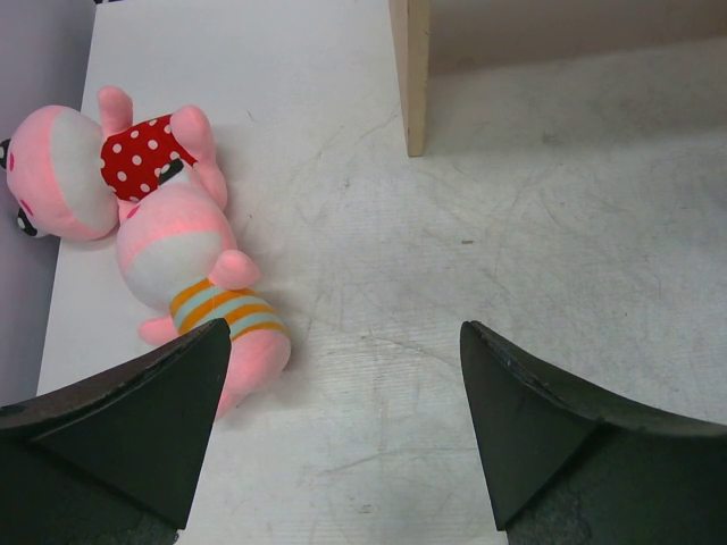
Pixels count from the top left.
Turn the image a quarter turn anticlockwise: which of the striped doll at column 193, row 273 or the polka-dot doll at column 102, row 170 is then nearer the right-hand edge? the striped doll
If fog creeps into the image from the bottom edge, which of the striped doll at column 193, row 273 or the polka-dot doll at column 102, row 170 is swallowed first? the striped doll
